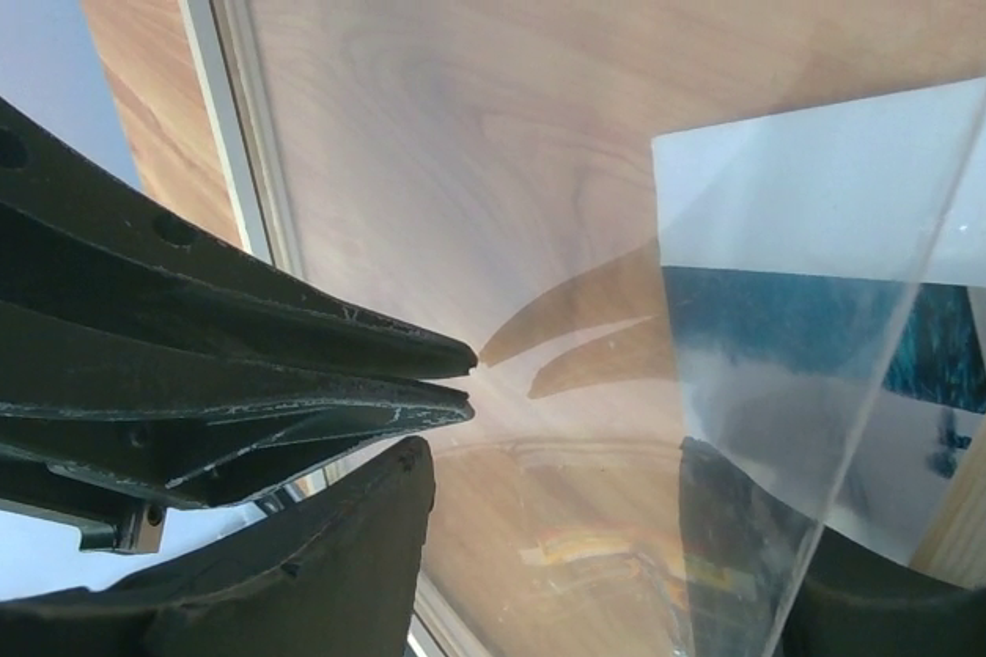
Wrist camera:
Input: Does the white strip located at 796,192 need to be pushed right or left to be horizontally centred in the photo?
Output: Left.
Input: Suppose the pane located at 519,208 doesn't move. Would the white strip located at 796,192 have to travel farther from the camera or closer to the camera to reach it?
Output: Farther.
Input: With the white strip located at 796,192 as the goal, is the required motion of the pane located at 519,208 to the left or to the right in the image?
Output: Right.
